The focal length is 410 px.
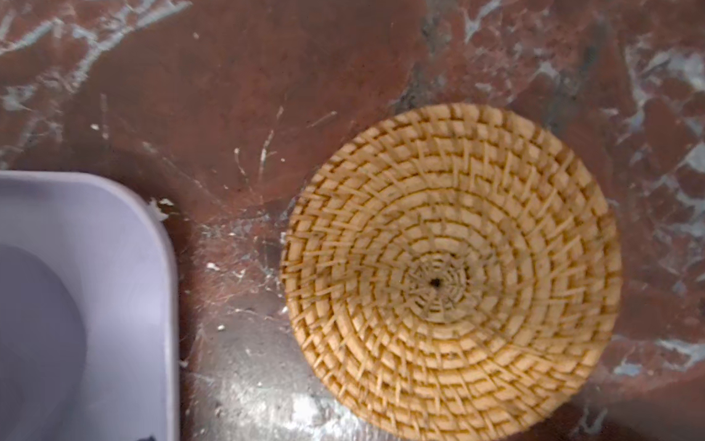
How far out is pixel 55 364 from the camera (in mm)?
130

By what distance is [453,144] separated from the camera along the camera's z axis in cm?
14.2

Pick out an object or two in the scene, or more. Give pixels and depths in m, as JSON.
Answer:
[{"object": "tan rattan coaster", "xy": [452, 275], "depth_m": 0.147}]

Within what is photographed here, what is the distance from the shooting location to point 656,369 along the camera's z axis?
0.154 metres

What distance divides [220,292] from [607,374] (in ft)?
0.438

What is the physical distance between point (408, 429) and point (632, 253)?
0.296ft

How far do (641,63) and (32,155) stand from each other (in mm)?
211

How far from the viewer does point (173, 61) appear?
5.55 inches

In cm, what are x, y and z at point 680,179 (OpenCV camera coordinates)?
(9.8, -1.2, 14.8)

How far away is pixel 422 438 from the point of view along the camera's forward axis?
150 millimetres

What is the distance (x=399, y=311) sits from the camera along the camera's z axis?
0.148 meters

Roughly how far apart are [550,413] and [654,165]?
8.2 cm

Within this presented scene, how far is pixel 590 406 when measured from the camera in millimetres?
155

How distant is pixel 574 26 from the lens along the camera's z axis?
0.142 m

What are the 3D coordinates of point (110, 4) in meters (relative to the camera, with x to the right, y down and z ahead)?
(-0.088, -0.073, 0.139)
